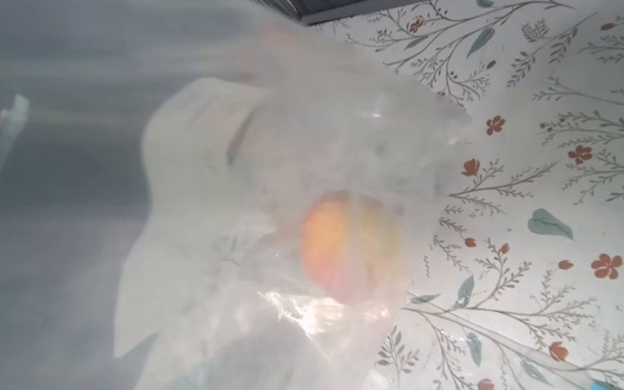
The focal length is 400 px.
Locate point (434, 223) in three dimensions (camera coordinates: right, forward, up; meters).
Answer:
(0.109, 0.352, -0.025)

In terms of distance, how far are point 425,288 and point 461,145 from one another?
0.410 ft

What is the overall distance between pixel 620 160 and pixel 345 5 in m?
0.435

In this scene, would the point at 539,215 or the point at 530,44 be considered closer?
the point at 539,215

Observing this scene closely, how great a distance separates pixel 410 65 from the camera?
448 mm

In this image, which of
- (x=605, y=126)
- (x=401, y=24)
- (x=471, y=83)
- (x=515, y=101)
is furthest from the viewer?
(x=401, y=24)

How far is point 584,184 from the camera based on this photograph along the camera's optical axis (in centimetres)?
28.3

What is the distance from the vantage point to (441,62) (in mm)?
420

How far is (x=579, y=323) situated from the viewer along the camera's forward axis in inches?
9.92

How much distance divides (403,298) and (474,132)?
0.498 feet

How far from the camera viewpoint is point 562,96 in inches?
12.58

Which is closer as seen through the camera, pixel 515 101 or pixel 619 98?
pixel 619 98

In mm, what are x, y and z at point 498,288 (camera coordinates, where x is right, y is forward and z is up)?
(141, 295, -66)

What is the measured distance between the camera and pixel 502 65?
14.47 inches

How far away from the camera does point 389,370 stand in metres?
0.327

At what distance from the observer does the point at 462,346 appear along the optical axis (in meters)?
0.295

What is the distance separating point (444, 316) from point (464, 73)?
0.719 ft

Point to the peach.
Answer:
(347,245)
